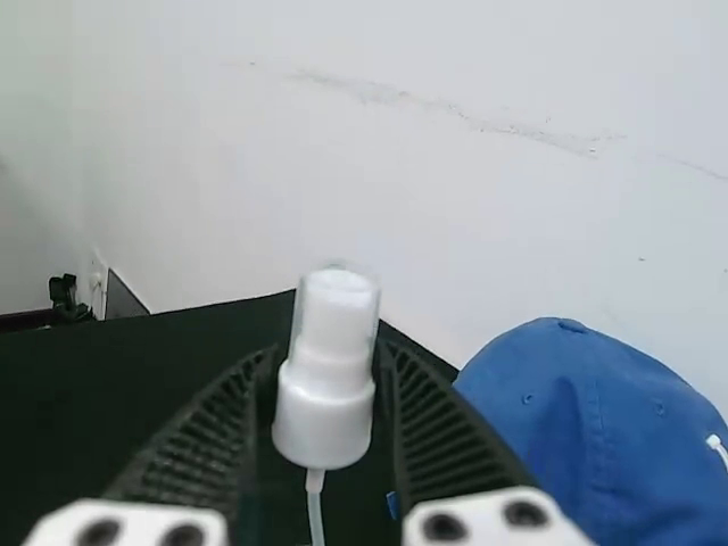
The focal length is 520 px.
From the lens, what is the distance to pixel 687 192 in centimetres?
35.8

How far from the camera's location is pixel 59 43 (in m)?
1.26

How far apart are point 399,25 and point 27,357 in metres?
0.45

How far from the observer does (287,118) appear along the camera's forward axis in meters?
0.69

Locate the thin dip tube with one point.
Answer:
(309, 505)

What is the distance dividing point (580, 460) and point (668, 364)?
16.0 centimetres

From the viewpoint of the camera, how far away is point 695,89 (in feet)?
1.14

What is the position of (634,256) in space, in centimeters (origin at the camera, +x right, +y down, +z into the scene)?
(20.8, -0.9, 38.8)

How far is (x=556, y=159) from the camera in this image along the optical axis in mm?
424

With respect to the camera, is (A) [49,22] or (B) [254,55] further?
(A) [49,22]

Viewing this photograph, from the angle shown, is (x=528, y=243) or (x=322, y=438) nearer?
(x=322, y=438)

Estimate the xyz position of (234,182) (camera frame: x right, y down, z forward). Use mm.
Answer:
(-191, -134, 809)

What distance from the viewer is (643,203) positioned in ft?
1.25

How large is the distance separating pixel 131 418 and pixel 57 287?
134.9 centimetres

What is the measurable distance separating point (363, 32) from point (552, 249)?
319 millimetres

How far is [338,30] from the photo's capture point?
598 mm

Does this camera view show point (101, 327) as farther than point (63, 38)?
No

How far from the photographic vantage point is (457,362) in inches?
20.50
